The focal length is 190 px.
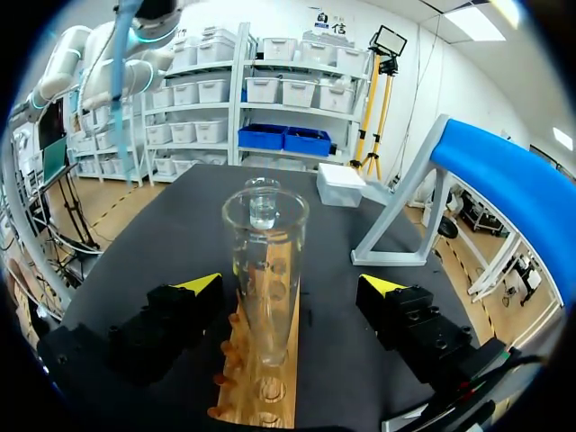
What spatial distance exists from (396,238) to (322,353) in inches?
11.74

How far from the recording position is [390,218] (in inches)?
10.13

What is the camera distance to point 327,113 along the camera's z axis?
148.3 cm

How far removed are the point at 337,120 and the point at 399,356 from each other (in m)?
2.249

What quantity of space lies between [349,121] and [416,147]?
1.058m

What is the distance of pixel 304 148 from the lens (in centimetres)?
163.9

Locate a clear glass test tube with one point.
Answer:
[264, 261]

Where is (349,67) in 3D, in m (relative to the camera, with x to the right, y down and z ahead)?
(0.508, -1.262, 1.267)

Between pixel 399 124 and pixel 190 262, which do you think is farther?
pixel 399 124

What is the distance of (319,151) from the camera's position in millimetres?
1648

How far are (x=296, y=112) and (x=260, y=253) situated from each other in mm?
2226

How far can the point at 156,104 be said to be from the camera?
4.830 ft

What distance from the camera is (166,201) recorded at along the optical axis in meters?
0.402

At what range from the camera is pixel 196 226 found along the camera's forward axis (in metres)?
0.343

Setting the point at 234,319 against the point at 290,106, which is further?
the point at 290,106

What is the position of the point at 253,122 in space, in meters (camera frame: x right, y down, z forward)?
(-0.459, -1.039, 2.061)

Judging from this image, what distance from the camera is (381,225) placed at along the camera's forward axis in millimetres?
267

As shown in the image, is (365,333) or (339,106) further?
(339,106)
